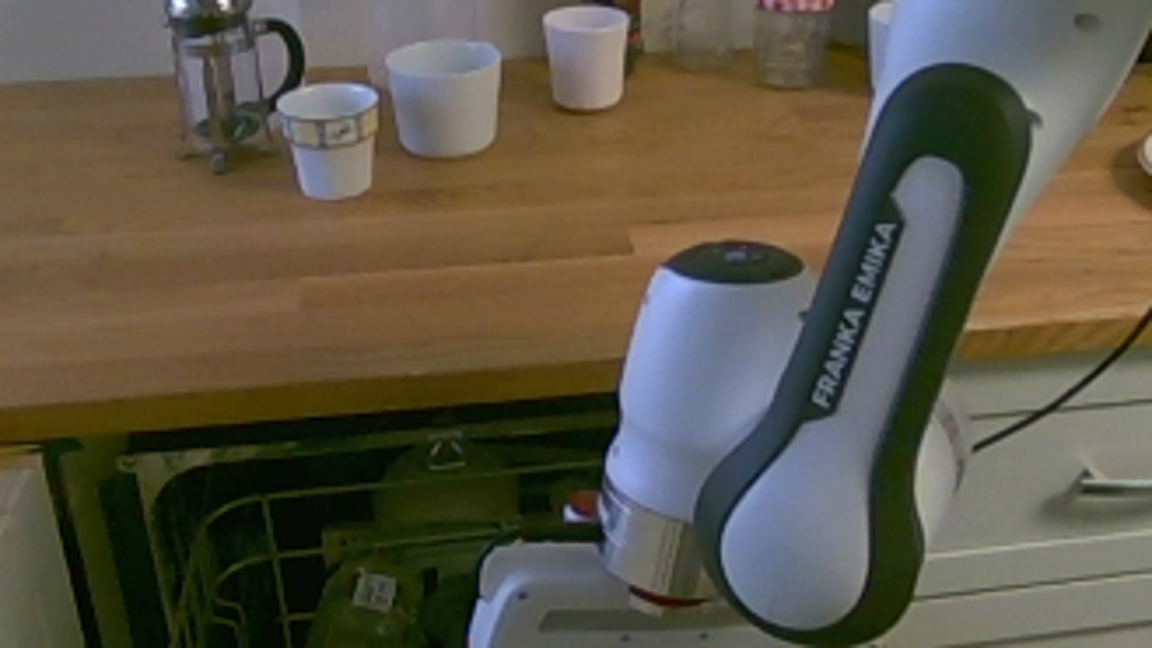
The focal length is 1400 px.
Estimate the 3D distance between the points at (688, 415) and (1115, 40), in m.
0.262
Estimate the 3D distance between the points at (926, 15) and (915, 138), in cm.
5.9
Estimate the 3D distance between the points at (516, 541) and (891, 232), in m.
0.276
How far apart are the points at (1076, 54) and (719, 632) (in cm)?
37.3
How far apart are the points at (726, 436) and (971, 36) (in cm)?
23.1
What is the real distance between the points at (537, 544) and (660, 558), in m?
0.067
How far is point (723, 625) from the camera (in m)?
0.767
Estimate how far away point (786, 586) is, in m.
0.600
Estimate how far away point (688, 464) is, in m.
0.695
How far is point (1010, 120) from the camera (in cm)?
56.0
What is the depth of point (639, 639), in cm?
75.3
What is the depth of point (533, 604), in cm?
72.8
